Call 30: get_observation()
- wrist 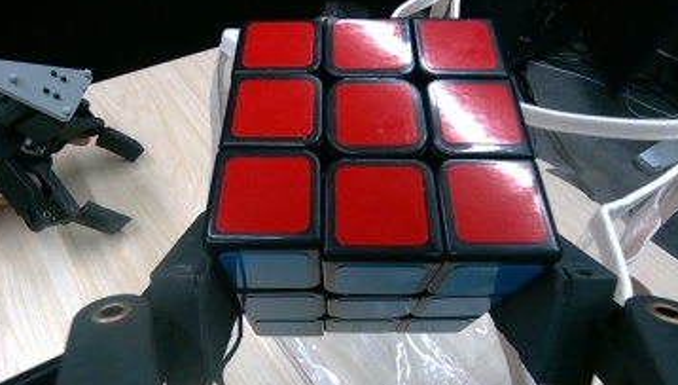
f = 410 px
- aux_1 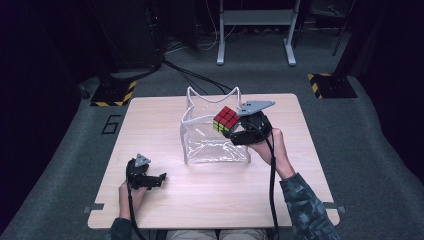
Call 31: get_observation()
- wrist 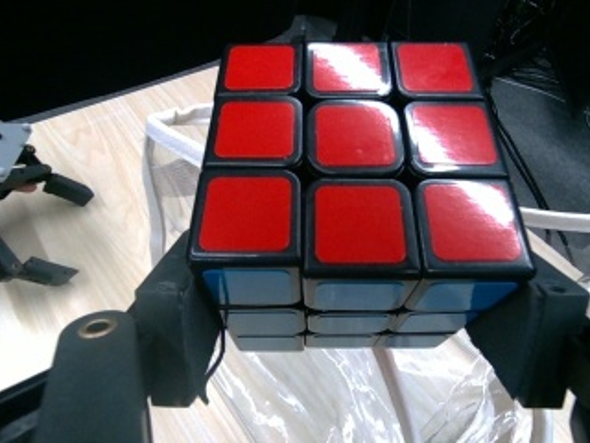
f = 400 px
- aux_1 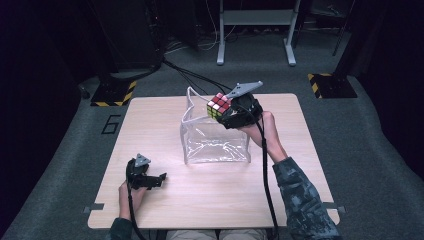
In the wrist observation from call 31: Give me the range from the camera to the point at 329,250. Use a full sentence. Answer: The depth of the point at 329,250 is 6.9 centimeters.
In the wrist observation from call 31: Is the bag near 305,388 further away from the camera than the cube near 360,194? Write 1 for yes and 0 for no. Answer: 1
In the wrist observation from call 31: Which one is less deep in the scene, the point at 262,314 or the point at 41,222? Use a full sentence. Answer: Looking at the point at 262,314 and the point at 41,222, the camera sits closer to the point at 262,314.
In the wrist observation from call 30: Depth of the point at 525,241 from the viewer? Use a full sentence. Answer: Along the camera's viewing axis, the point at 525,241 is 7.0 centimeters out.
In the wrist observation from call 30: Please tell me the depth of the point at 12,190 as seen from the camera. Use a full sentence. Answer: The scene depth at the point at 12,190 is 29.9 centimeters.
